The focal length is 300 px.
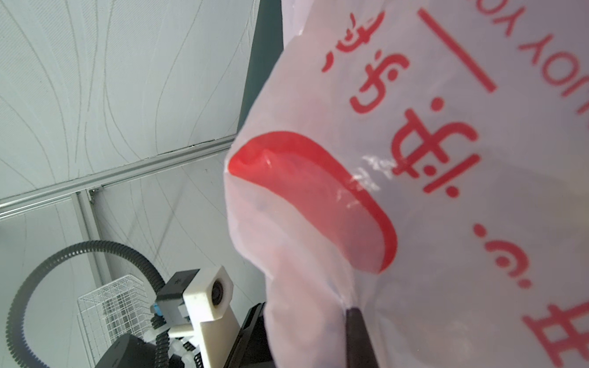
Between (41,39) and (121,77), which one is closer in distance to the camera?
(41,39)

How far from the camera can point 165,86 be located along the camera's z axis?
670 millimetres

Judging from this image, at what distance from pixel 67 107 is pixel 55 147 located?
4.90 inches

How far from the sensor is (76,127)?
2.185 ft

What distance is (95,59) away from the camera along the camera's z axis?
542 mm

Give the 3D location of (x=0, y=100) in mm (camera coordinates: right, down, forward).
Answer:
(-460, -128, 545)

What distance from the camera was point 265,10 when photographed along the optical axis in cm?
54.1

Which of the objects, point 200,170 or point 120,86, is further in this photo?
point 200,170

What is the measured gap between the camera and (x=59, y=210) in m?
0.815

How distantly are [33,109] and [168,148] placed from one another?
0.323m

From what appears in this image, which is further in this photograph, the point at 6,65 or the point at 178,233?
the point at 178,233

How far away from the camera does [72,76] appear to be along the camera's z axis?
1.822 ft

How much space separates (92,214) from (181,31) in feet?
1.661

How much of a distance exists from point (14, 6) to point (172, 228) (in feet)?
1.772

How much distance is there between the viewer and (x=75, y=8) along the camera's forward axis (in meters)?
0.455

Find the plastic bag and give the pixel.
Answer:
[549, 198]

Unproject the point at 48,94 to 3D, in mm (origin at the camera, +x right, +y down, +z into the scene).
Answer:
(-411, -146, 569)

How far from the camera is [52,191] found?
2.641 ft
